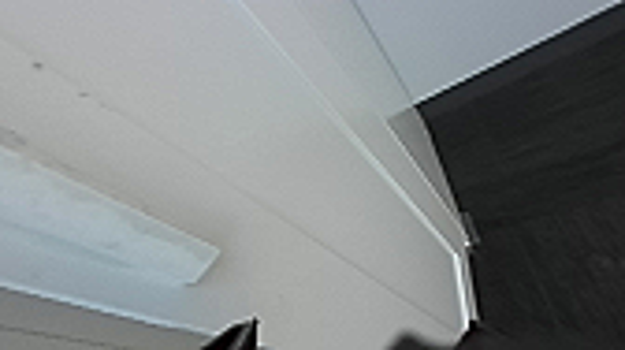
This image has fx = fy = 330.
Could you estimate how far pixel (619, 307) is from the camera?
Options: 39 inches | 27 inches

27 inches

